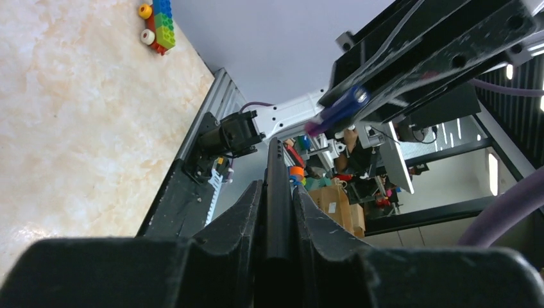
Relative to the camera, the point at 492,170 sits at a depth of 4.12m.
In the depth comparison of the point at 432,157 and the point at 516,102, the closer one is the point at 516,102.
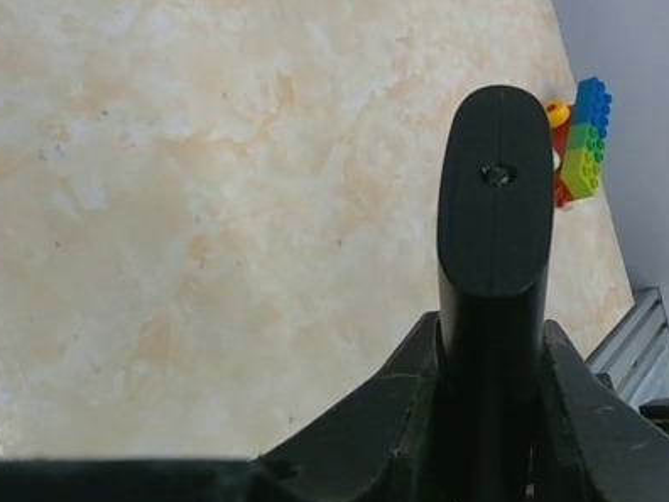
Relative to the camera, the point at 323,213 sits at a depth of 0.43m.
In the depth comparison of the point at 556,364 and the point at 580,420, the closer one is the point at 580,420.
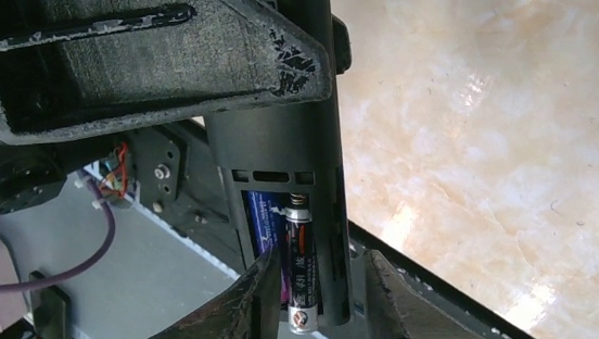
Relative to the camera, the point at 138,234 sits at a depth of 0.51m.
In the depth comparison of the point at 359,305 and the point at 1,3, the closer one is the point at 1,3.
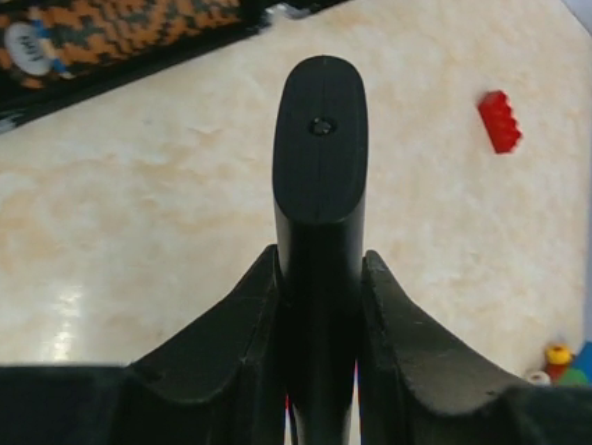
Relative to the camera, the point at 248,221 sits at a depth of 0.42m.
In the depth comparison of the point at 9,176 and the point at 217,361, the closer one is the point at 217,361.
